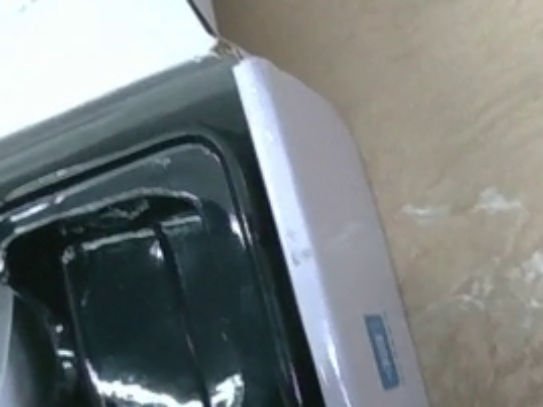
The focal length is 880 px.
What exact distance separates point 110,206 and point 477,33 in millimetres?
96

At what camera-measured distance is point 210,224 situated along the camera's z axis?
171 millimetres

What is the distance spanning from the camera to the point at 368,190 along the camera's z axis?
0.21 metres

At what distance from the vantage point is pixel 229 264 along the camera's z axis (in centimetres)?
17.0

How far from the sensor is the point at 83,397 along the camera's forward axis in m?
0.19

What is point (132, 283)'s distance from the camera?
183mm

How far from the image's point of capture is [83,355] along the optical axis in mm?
190

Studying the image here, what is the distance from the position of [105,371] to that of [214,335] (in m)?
0.03

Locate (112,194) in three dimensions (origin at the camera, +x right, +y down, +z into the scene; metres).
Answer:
(-0.033, -0.001, 0.183)

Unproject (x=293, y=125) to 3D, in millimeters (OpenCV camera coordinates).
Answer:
(4, -14, 165)

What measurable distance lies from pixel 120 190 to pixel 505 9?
100 millimetres

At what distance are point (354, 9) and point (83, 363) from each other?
10.9 centimetres

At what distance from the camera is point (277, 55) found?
231mm

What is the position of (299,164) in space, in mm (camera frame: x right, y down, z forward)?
(5, -7, 161)

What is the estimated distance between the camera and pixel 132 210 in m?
0.18

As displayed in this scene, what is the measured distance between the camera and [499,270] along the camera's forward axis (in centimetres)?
20.3
